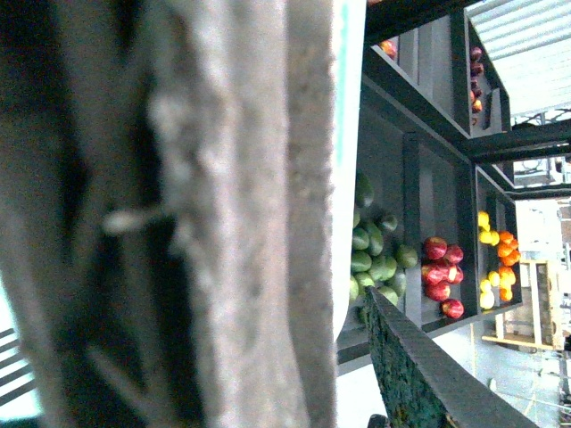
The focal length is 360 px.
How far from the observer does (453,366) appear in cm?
6.8

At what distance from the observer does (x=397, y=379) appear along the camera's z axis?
76 millimetres

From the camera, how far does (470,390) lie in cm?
6.2
